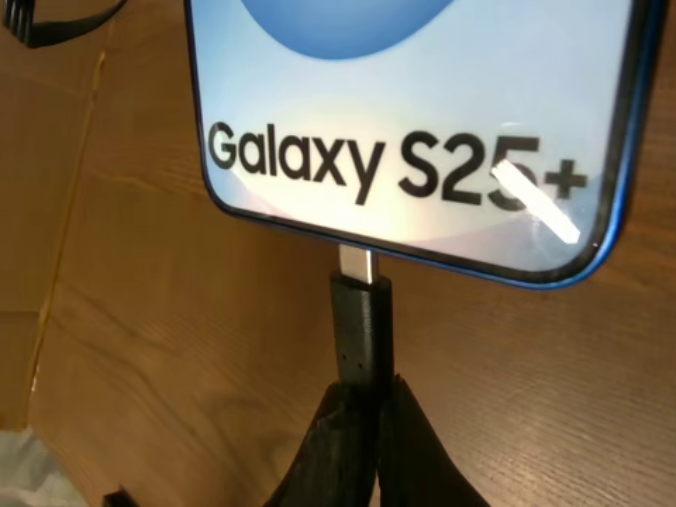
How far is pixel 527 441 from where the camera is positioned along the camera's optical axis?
283 millimetres

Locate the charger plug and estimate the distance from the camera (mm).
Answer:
(362,323), 84 mm

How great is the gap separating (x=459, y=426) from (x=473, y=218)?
28.5 cm

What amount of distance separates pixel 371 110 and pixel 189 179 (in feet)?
1.776

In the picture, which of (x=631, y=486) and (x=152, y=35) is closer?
(x=631, y=486)

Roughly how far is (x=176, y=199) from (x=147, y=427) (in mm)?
283

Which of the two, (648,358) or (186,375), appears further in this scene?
(186,375)

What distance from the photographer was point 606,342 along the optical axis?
261 millimetres

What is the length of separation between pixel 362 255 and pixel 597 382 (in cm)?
24.5

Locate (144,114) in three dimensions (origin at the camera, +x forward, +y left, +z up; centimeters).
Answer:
(67.3, 28.1, 20.2)

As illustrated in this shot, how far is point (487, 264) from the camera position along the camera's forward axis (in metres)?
0.065

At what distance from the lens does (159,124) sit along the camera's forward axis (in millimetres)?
637

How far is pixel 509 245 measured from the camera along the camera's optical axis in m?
0.063

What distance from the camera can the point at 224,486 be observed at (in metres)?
0.462

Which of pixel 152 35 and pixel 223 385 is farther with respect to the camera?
pixel 152 35

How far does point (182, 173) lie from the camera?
58.3 cm

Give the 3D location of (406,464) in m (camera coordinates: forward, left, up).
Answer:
(0.063, -0.009, -0.029)

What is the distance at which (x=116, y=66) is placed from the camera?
76.1 centimetres
